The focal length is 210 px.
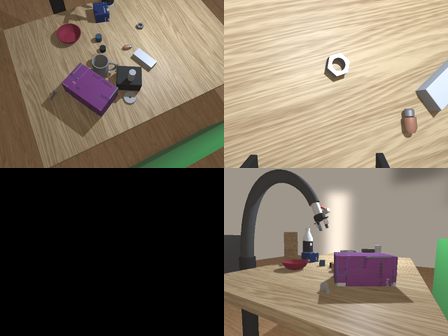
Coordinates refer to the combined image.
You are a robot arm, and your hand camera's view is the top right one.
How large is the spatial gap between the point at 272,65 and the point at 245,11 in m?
0.09

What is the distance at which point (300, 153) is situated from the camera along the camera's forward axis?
0.30m

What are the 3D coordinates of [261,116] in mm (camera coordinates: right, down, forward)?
(-105, 45, 289)

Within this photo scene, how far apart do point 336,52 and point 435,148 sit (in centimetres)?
23.7

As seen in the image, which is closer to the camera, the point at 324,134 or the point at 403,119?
the point at 324,134

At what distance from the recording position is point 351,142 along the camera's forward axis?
12.54 inches

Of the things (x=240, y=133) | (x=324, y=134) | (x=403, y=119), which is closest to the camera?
(x=240, y=133)

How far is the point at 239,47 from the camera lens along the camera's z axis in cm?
29.3

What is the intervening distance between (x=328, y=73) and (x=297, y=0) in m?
0.12

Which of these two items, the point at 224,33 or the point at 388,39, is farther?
the point at 388,39

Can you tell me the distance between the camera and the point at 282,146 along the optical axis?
29.2cm

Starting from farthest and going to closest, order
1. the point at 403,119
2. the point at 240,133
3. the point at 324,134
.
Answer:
the point at 403,119
the point at 324,134
the point at 240,133

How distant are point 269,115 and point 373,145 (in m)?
0.17

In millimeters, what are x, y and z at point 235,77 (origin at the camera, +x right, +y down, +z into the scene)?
(-139, -9, 287)

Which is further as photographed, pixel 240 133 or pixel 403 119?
pixel 403 119

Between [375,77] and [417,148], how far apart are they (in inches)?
5.46

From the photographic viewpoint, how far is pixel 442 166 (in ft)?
1.17

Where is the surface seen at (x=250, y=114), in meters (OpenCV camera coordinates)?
(-0.118, 0.043, 0.286)

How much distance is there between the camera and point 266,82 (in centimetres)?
29.6

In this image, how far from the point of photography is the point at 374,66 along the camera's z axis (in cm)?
34.5

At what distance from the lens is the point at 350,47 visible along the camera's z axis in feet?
1.11

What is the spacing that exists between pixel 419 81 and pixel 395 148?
0.12m

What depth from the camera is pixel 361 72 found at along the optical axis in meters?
0.34
